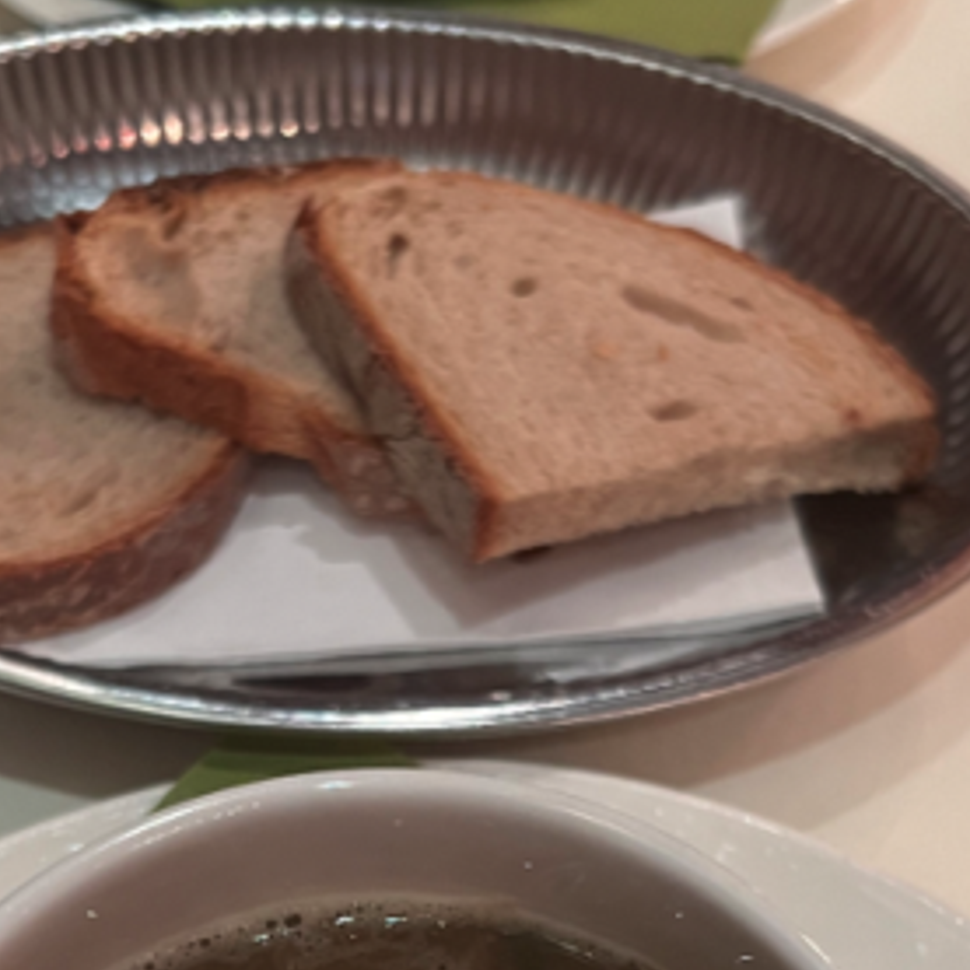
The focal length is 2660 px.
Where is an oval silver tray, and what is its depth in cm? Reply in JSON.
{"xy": [428, 117], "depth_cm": 50.6}
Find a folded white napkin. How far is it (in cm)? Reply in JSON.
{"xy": [250, 583], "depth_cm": 42.9}
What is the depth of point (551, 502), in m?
0.419
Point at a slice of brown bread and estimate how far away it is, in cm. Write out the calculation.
Pixel: (586, 362)
Edges: (292, 292), (936, 446)
Size in the image = √((936 − 292)² + (446 − 292)²) = 662 px
Real size ≈ 11.2 cm
Distance = focal length × real size / size in the image = 2660 × 11.2 / 662 = 45.0 cm
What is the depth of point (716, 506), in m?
0.439
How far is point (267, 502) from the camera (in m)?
0.447
